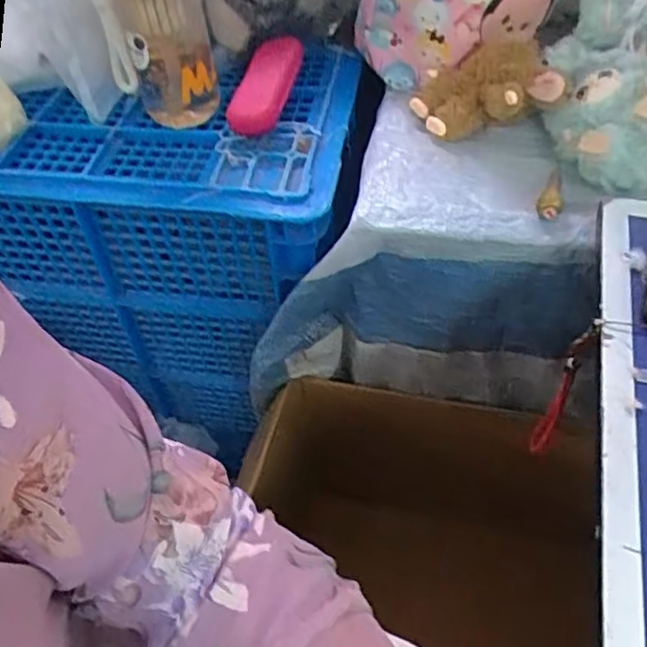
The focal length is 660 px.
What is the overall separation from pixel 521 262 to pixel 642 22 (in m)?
0.253

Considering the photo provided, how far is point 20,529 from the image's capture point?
25.1 centimetres

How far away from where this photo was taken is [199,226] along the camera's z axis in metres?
0.605

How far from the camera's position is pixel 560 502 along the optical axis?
0.812 m

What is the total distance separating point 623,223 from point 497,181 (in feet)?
0.390

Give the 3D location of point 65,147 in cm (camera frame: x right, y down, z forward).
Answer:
(-25.2, -17.2, 64.5)

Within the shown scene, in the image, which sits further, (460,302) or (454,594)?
(454,594)

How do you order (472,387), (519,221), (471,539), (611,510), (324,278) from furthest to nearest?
1. (471,539)
2. (472,387)
3. (324,278)
4. (519,221)
5. (611,510)

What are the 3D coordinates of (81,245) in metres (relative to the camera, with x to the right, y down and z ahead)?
(-0.240, -0.078, 0.653)

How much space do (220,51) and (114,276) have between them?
0.870 feet

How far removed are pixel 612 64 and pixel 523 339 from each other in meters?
0.258

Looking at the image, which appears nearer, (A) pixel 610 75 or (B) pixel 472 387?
(A) pixel 610 75

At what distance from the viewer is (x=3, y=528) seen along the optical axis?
24.7 centimetres

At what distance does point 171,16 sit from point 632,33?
0.422m

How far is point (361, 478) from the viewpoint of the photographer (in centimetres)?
92.3

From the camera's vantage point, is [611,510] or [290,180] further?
[290,180]

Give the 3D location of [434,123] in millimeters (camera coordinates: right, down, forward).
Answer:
(100, -179, 593)

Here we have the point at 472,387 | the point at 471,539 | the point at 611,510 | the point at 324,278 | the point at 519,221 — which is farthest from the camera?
the point at 471,539

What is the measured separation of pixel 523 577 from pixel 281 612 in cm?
68.5

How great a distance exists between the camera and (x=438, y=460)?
861 mm

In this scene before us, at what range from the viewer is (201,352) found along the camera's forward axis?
76.2cm

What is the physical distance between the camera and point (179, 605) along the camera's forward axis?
31.1 cm

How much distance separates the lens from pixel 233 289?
2.199 feet
